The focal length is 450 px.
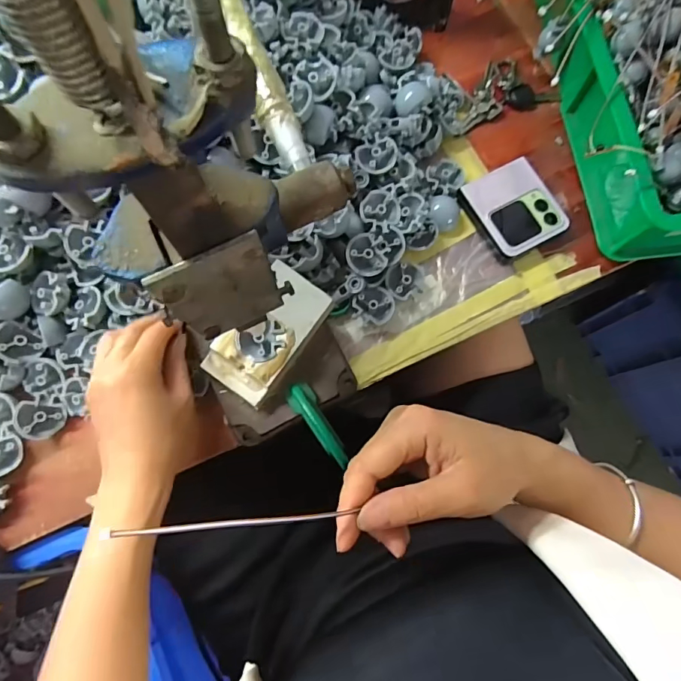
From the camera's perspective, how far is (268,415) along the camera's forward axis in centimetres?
37.4

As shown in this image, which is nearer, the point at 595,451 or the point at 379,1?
the point at 379,1

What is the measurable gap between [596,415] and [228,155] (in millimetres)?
1182

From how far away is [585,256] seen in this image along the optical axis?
45.2cm

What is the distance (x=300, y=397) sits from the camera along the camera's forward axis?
36.4cm

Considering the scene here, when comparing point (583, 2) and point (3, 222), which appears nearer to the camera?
point (3, 222)

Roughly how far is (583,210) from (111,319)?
1.520ft

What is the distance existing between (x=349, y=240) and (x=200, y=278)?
0.22 metres

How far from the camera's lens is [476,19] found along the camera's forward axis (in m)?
0.53

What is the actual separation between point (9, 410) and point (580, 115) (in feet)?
2.02

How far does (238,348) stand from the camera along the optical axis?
360mm

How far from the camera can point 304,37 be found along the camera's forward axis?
0.41 m

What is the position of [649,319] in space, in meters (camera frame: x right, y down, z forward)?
(0.672, -0.047, 0.977)

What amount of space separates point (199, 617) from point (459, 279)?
1.396 ft

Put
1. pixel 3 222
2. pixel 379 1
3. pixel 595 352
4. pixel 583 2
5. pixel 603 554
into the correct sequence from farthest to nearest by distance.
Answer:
pixel 595 352, pixel 379 1, pixel 583 2, pixel 3 222, pixel 603 554

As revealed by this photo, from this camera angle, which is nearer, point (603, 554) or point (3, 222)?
point (603, 554)

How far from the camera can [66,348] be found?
0.40m

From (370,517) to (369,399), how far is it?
690 mm

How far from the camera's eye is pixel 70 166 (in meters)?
0.12

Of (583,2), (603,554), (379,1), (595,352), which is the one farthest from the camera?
(595,352)

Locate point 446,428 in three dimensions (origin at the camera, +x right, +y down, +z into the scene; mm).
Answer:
(59, 49, 250)

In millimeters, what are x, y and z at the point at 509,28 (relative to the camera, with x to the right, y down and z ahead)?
(196, -363, 523)

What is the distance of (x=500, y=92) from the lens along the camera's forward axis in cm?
49.6
